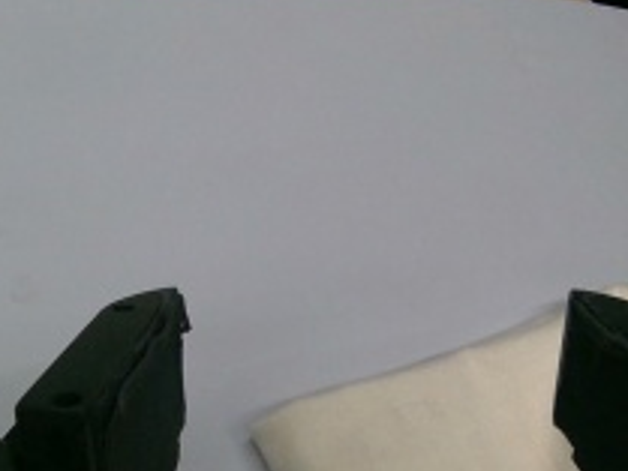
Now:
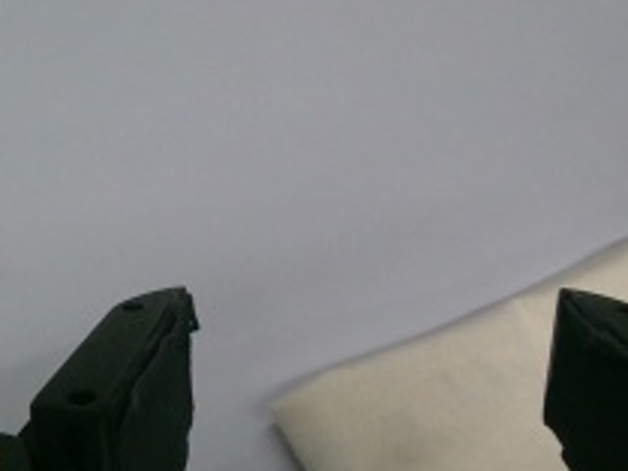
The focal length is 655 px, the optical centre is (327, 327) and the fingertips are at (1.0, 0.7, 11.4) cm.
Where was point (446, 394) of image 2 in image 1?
[394, 426]
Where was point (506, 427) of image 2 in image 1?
[445, 458]
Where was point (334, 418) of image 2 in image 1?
[301, 440]
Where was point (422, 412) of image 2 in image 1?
[375, 440]
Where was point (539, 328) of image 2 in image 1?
[482, 375]
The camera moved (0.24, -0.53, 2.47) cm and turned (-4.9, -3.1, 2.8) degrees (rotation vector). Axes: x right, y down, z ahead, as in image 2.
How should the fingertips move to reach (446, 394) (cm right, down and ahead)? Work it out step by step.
Same point in image 1: (394, 426)
Lens distortion: small
Without the rotation = (394, 426) rotated by (4.9, 3.1, -2.8) degrees = (433, 366)
Parallax in y = 366 - 394 = -28 px
Pixels from centre = 366 - 327 = 39 px
Depth = (focal length · move down - pixels from centre · move ahead) / parallax = (655 · (-0.53) - 39 · 2.47) / (-28) = (-347.15 - 96.33) / (-28) = -443.48 / (-28) = 15.8 cm
Right of the camera = (x - centre x) · depth / focal length = (446 - 327) · 15.8 / 655 = 2.9 cm
Down from the camera = (y - centre y) · depth / focal length = (394 - 327) · 15.8 / 655 = 1.6 cm
From the fingertips = (right, down, depth) - fingertips = (2.9, 1.6, 15.8) - (1.0, 0.7, 11.4) = (1.9, 0.9, 4.4) cm
If I closed now, would that point be between the fingertips? no
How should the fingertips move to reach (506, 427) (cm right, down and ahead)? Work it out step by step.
Same point in image 1: (445, 458)
Lens distortion: small
Without the rotation = (445, 458) rotated by (4.9, 3.1, -2.8) degrees = (485, 395)
Parallax in y = 395 - 427 = -32 px
Pixels from centre = 395 - 327 = 68 px
Depth = (focal length · move down - pixels from centre · move ahead) / parallax = (655 · (-0.53) - 68 · 2.47) / (-32) = (-347.15 - 167.96) / (-32) = -515.11 / (-32) = 16.1 cm
Right of the camera = (x - centre x) · depth / focal length = (506 - 327) · 16.1 / 655 = 4.4 cm
Down from the camera = (y - centre y) · depth / focal length = (427 - 327) · 16.1 / 655 = 2.5 cm
From the fingertips = (right, down, depth) - fingertips = (4.4, 2.5, 16.1) - (1.0, 0.7, 11.4) = (3.4, 1.8, 4.7) cm
If I closed now, would that point be between the fingertips? no
